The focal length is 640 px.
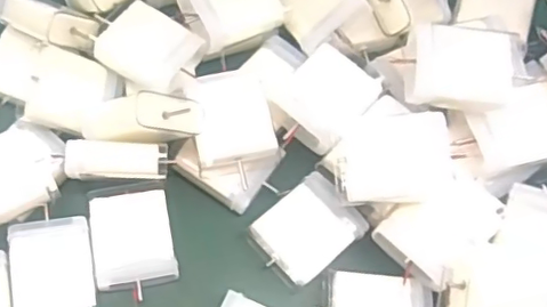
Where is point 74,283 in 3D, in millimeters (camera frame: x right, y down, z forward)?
(-100, 66, 310)

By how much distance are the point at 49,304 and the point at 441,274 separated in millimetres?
189

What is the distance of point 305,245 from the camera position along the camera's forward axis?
1.090 ft

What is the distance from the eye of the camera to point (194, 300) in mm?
329

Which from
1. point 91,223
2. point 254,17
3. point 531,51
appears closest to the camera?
point 91,223

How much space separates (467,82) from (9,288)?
248 mm

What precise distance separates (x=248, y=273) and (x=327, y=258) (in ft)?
0.14

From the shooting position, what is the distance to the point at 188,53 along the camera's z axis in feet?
1.12

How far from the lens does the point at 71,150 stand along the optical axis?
30.7 centimetres

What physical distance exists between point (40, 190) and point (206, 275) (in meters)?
0.10

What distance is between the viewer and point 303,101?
1.124 ft

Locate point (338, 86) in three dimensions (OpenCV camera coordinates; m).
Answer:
(0.032, -0.035, 0.348)

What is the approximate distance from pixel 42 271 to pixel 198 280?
0.265ft

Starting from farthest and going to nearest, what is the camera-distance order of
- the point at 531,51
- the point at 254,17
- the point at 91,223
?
the point at 531,51 → the point at 254,17 → the point at 91,223

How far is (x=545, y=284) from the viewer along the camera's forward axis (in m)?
0.33

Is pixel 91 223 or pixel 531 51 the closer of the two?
pixel 91 223

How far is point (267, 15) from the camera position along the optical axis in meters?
0.36

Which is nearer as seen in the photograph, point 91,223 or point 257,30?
point 91,223

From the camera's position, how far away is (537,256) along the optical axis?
1.098 feet

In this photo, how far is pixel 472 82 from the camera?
33.9 cm

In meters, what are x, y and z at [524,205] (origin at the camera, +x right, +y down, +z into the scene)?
(0.121, 0.026, 0.343)

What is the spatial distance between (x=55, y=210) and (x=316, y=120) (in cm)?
14.4

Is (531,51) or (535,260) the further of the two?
(531,51)
